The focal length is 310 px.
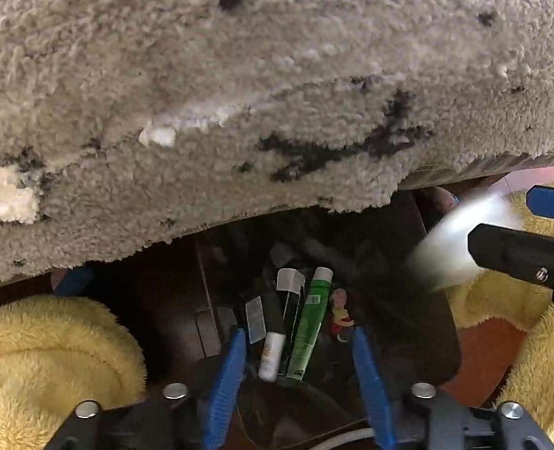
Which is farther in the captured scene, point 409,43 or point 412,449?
point 409,43

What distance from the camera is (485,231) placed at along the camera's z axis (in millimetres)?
104

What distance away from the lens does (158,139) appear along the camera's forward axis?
0.332ft

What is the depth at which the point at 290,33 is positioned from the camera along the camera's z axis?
0.265ft

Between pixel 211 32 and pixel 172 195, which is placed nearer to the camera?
pixel 211 32

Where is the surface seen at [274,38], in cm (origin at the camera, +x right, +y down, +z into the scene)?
(-0.2, -5.7, 8.1)

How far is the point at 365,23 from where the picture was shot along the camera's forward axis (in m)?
0.081

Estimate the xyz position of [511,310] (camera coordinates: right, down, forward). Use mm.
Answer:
(247, 85, 246)

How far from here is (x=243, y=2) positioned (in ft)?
0.223

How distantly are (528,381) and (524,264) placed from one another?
0.169 meters

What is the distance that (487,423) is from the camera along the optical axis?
0.174ft

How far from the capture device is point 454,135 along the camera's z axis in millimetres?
152

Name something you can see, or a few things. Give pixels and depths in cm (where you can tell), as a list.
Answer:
- grey speckled bed cover (251, 84): 9.5 cm
- yellow fleece blanket (12, 368)
- green tube (313, 328)
- dark bin (406, 334)
- small white tube (272, 356)

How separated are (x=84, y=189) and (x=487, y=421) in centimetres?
16.1

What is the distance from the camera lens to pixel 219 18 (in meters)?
0.070

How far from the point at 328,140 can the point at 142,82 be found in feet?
0.275

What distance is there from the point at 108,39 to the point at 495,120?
19.4 cm

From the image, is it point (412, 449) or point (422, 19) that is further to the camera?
point (422, 19)
